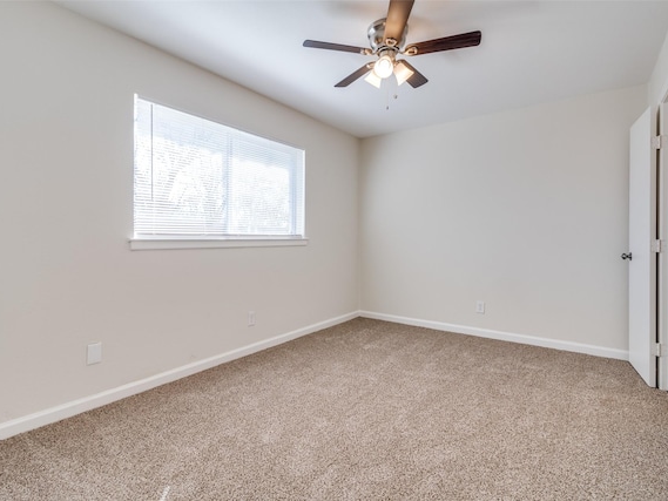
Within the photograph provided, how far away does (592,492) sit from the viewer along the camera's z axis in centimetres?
144

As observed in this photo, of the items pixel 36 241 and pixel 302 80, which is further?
pixel 302 80

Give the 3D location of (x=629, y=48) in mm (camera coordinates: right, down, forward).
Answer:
(2005, -1369, 2372)

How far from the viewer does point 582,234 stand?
3.20 m

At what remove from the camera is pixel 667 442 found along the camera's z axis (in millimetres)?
1773

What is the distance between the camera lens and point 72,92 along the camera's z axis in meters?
2.05

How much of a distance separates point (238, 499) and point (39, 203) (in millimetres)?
1854

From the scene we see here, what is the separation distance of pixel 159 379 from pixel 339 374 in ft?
4.31

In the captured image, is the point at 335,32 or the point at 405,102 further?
the point at 405,102

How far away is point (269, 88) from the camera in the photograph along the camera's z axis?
10.1ft

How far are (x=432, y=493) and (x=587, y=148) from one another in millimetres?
3201

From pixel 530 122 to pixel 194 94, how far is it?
3088mm

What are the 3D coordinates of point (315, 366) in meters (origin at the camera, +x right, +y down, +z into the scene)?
(-0.16, 0.96, 2.87)

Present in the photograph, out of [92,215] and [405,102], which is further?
[405,102]

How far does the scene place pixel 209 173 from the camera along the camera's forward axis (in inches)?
112

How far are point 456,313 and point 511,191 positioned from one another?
1.42 m

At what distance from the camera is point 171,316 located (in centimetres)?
257

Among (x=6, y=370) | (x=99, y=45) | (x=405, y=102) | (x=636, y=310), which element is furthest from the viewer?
(x=405, y=102)

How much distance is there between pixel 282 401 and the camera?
2242 mm

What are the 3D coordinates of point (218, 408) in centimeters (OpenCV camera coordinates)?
(-71, 98, 214)

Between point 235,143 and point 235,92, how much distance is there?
43 cm

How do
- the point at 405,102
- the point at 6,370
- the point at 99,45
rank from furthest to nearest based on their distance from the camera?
1. the point at 405,102
2. the point at 99,45
3. the point at 6,370

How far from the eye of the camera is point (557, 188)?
3.31 meters
